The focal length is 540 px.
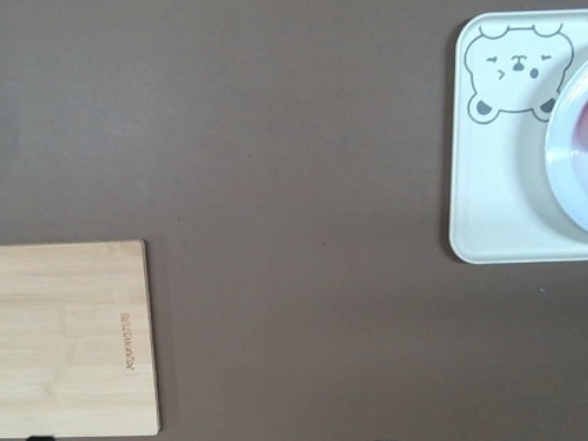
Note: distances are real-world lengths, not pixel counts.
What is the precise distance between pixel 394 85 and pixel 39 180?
1.335ft

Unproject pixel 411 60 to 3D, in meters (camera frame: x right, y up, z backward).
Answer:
(0.124, 0.170, -0.602)

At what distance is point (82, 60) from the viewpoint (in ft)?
1.894

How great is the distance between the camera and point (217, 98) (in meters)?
0.592

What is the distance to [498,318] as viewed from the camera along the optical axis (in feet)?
2.097

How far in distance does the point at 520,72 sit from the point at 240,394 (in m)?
0.480

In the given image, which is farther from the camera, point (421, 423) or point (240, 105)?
point (421, 423)

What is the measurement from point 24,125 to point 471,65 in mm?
490

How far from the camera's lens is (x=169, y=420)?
629mm

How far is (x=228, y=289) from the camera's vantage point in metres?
0.617

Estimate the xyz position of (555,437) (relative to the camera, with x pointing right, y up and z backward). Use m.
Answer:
(0.320, -0.267, -0.659)

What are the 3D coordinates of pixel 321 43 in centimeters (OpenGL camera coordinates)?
(2.8, 18.7, -59.3)

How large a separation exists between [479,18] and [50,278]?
0.547m

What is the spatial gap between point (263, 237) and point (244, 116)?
0.135 metres

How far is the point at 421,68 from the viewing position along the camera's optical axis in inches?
23.75

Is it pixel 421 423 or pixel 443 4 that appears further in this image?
pixel 421 423

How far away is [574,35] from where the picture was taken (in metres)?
0.609

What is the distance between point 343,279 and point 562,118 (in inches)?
11.58

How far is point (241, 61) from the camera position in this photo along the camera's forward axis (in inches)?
23.19

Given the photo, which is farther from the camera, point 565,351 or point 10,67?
point 565,351

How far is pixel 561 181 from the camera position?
0.623m
